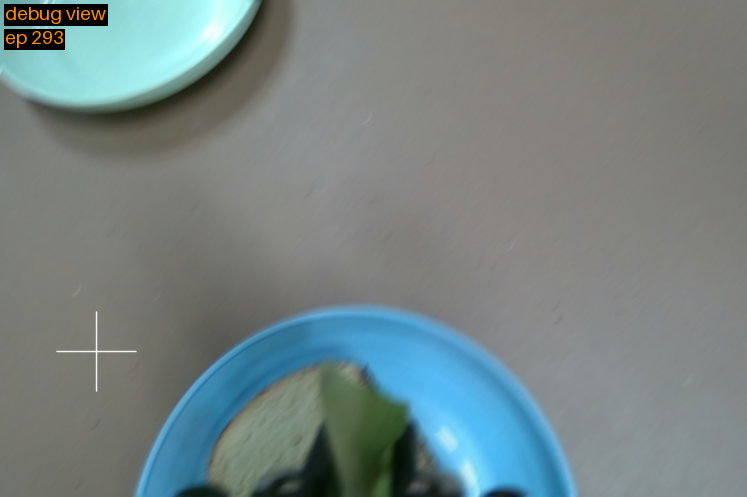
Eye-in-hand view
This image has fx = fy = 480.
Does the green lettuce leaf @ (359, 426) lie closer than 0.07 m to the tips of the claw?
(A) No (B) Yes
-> B
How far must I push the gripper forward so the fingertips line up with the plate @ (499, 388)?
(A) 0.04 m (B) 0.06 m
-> B
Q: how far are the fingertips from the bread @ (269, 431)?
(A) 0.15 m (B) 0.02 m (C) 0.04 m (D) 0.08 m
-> D
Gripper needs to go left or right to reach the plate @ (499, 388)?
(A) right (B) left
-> A
